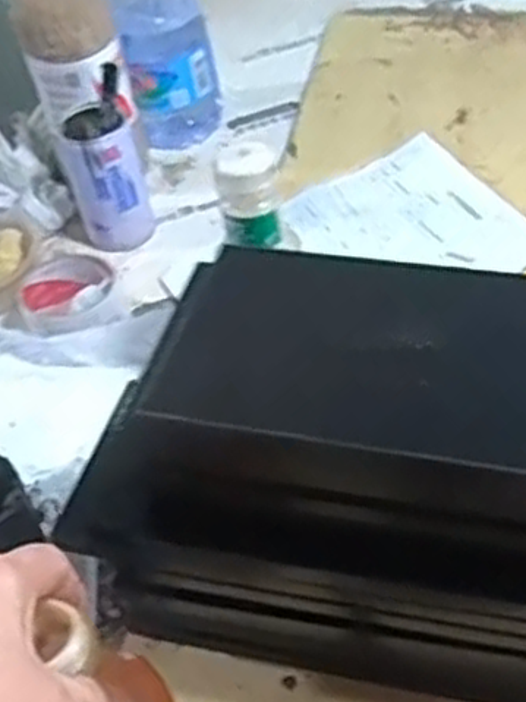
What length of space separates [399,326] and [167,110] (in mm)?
609

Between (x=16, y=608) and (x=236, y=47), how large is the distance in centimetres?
93.0

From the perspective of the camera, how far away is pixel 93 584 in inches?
24.94

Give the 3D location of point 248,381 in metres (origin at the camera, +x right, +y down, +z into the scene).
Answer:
(-0.007, 0.014, 0.441)

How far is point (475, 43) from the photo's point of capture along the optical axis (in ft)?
3.528

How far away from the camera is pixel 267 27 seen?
3.867 ft

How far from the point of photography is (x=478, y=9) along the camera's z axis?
113.9 centimetres

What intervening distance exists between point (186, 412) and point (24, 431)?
0.355 m

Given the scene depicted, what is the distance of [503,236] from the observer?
0.839m

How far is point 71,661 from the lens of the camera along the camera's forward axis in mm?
376

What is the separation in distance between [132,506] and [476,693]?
22.9 centimetres

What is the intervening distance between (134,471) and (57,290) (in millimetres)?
421

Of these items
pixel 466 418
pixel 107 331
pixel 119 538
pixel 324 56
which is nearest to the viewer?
pixel 466 418

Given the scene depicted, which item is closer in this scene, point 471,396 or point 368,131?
point 471,396

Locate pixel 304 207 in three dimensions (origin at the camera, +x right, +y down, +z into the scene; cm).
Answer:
(3.8, -13.1, 90.0)

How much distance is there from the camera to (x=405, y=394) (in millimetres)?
424

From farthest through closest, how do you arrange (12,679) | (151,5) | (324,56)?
(324,56) > (151,5) > (12,679)

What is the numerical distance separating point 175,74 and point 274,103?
13.4 cm

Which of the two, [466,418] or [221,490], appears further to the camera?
[221,490]

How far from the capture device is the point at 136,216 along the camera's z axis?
905mm

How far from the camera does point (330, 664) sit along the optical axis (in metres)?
0.562

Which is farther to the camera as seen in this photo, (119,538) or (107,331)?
(107,331)

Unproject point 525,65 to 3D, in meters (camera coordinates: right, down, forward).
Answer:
(0.274, -0.297, 1.031)
